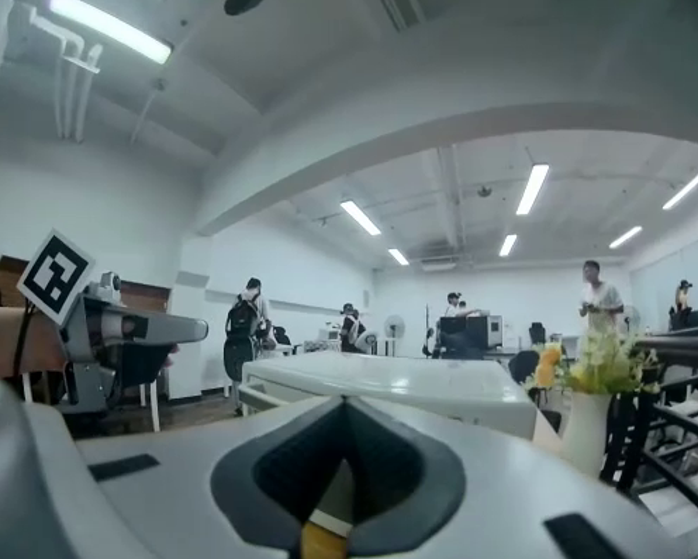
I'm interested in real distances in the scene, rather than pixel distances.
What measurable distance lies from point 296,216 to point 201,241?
1933mm

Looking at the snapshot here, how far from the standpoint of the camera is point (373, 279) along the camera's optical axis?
6209 mm

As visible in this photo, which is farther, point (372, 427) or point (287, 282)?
point (287, 282)

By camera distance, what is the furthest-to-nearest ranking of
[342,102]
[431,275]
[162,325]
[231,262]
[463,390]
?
[431,275] → [231,262] → [342,102] → [463,390] → [162,325]

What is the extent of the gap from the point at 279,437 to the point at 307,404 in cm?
2.9

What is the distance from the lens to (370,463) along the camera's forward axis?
0.248ft

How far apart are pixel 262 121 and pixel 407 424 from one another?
2.764 m

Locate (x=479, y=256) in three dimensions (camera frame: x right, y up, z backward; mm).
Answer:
(3399, 618, -5051)

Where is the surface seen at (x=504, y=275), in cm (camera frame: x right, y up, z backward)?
(397.6, 14.8, -473.6)

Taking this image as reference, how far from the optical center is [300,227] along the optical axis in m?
4.153

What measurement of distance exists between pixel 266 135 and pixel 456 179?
2.878 metres

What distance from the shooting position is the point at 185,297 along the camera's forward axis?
2.275 m

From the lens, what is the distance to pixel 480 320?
8.814 ft

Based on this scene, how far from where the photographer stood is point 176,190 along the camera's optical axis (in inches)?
88.06

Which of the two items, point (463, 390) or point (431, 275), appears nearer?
point (463, 390)

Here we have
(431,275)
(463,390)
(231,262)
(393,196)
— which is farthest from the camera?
(431,275)

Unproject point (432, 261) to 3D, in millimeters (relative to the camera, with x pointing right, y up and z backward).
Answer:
(2315, 520, -5650)

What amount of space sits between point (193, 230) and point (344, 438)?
3.128 metres

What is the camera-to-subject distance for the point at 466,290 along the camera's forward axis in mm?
5119

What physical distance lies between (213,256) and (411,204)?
11.505 ft

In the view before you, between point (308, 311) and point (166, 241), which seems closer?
point (166, 241)

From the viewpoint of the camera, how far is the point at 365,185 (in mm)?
3419

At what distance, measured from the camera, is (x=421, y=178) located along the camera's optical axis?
3.197 metres
